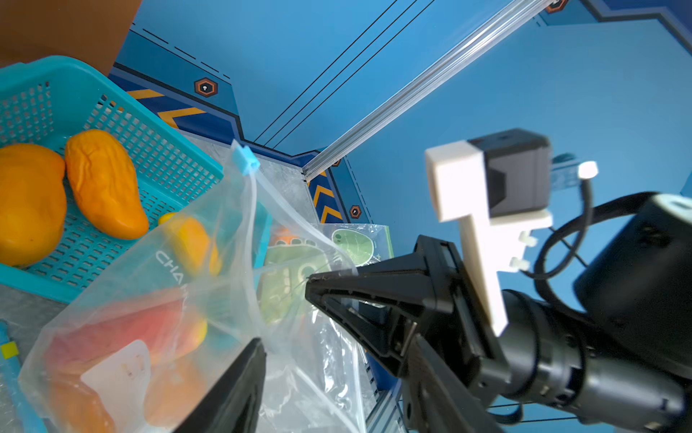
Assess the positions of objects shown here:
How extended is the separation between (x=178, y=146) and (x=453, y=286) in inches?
17.32

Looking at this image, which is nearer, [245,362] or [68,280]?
[245,362]

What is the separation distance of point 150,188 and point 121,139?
0.271 feet

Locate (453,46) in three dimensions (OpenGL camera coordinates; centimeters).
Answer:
(31.2, 42.2, -65.8)

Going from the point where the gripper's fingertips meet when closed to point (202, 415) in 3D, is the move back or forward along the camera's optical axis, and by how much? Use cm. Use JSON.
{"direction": "back", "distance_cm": 3.5}

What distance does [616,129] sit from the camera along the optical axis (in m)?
0.51

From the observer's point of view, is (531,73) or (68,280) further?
(531,73)

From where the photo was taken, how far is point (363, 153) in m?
0.83

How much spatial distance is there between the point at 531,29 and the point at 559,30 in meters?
0.06

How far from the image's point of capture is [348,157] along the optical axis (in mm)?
860

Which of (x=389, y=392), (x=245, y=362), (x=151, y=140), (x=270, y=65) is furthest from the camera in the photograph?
(x=389, y=392)

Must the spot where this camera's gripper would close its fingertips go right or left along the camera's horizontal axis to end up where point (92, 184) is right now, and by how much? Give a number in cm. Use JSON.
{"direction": "left", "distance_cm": 32.1}

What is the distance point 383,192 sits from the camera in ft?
2.58

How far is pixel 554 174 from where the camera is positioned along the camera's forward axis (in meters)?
0.11

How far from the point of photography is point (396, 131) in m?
0.77

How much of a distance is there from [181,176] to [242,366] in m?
0.44

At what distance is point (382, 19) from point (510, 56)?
1.186 feet

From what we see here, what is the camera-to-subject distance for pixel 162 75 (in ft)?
1.45

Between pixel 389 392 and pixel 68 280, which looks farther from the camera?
pixel 389 392

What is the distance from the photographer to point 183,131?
55.5 centimetres

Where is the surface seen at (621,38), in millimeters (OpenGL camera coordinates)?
(599, 342, -512)

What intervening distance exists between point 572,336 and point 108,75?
25.64 inches

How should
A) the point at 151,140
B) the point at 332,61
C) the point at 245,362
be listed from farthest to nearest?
the point at 332,61 → the point at 151,140 → the point at 245,362

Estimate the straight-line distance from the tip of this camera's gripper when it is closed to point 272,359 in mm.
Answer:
128

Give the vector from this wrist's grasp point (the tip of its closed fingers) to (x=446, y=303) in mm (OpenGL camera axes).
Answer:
(58, 4, -36)

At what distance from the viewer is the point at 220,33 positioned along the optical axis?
416mm

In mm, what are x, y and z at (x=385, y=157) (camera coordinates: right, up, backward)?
(153, 166, -786)
